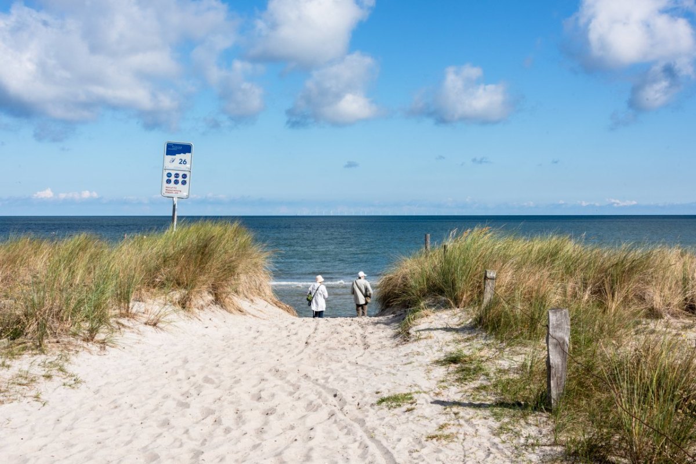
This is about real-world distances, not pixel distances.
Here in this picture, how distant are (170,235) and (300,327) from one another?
161 inches

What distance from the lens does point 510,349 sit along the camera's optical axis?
6.89 m

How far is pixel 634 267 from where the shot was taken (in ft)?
32.3

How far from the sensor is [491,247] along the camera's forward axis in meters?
10.5

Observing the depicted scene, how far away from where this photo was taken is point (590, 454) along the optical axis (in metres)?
4.03

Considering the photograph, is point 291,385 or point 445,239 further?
point 445,239

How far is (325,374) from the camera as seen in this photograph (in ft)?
22.9

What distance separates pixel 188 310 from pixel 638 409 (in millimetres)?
8317

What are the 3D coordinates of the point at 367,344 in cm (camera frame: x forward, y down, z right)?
(861, 194, 34)

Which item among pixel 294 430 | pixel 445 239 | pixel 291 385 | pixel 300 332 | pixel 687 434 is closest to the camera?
pixel 687 434

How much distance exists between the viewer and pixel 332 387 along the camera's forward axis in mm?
6406

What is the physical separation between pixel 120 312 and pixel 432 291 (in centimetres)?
590

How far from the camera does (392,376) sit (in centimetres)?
666

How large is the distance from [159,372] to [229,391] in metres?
1.44

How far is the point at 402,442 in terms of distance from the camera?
4.70 metres

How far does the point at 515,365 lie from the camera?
635cm

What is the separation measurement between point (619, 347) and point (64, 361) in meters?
7.08

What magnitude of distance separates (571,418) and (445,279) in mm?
5144

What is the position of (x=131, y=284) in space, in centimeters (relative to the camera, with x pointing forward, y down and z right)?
(874, 92, -380)

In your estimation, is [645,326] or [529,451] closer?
[529,451]

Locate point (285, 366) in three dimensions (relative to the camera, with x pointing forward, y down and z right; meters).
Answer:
(7.39, 2.00, -0.93)

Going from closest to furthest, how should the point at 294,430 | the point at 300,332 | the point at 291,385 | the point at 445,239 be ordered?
the point at 294,430 < the point at 291,385 < the point at 300,332 < the point at 445,239

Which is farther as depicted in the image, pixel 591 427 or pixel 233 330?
pixel 233 330
